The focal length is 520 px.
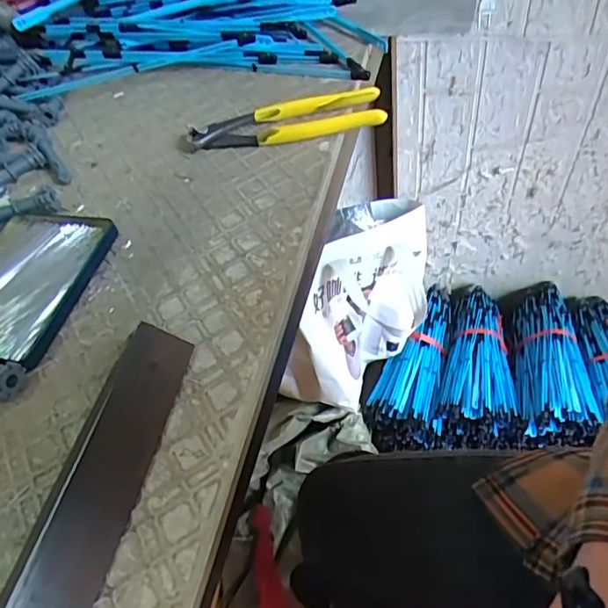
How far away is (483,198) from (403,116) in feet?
0.680

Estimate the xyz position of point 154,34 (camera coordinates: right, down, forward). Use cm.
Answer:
(-15.5, -27.8, 54.1)

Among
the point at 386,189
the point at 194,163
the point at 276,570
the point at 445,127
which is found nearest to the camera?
the point at 194,163

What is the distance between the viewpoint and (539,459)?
1.382 feet

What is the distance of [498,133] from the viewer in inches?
30.45

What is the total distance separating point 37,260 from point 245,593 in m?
0.719

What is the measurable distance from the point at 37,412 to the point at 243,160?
0.805 ft

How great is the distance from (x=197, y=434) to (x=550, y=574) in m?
0.244

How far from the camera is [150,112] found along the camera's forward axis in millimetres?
503

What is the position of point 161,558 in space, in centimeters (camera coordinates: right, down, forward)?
(-6.9, 12.2, 25.2)

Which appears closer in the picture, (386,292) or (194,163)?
(194,163)

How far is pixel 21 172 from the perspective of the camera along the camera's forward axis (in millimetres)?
462

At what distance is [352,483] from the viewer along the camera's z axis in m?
0.460

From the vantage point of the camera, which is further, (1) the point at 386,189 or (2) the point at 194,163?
(1) the point at 386,189

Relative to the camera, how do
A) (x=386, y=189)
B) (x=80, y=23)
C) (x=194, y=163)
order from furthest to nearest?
(x=386, y=189) > (x=80, y=23) > (x=194, y=163)

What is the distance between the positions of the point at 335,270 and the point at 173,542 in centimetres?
53.0

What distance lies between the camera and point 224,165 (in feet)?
1.430

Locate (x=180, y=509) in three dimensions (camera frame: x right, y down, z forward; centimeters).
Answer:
(-6.2, 10.4, 26.5)

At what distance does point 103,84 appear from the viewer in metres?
0.544

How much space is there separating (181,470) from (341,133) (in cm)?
29.1

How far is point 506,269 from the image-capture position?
1001 mm

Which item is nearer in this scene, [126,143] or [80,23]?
[126,143]

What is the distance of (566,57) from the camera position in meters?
0.653
